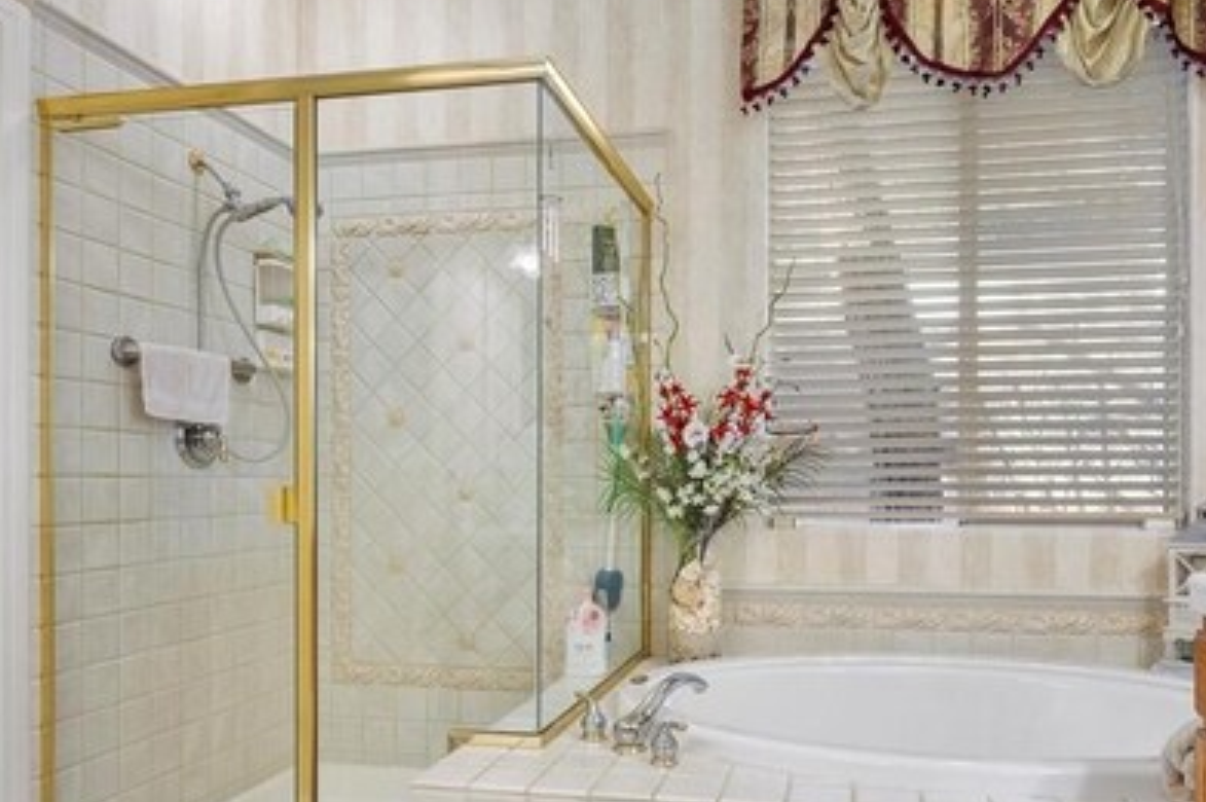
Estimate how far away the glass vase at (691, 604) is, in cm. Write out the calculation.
Endpoints: (693, 559), (693, 661)
Actual span ≈ 28.1 cm
Span in pixels = 661 − 559 = 102 px
Focal length ≈ 920 px
Depth = focal length × actual span ÷ span in pixels = 920 × 28.1 ÷ 102 = 253.5 cm
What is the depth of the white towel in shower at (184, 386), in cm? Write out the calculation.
Endpoints: (138, 383), (233, 383)
Actual span ≈ 22.6 cm
Span in pixels = 233 − 138 = 95 px
Depth = focal length × actual span ÷ span in pixels = 920 × 22.6 ÷ 95 = 218.9 cm
